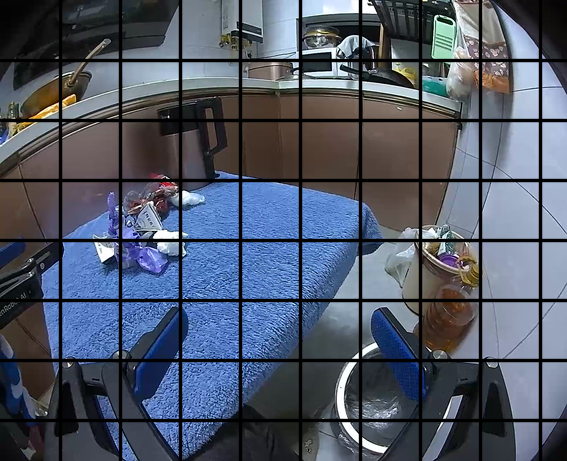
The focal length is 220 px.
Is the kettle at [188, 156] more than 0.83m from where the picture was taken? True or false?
False
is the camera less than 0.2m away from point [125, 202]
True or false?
False
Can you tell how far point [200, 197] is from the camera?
0.446m
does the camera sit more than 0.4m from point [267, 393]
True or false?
True
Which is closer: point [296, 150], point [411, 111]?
Point [411, 111]
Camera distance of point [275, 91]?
0.929m
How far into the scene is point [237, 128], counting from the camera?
0.826m
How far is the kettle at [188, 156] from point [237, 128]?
0.440m
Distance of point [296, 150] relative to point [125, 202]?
0.939m
